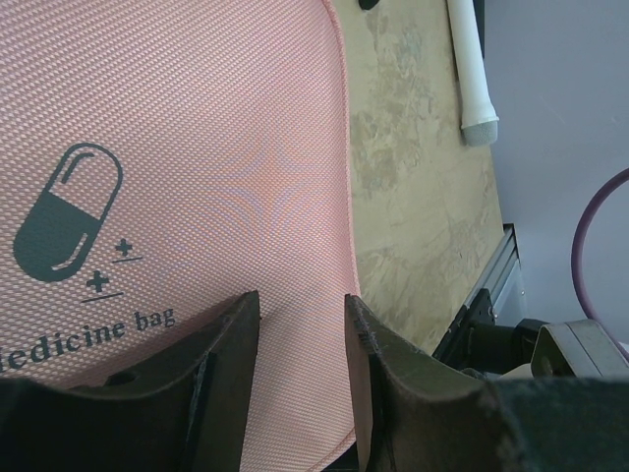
Check the distance from my fingertips to the pill logo.
=> ~8 centimetres
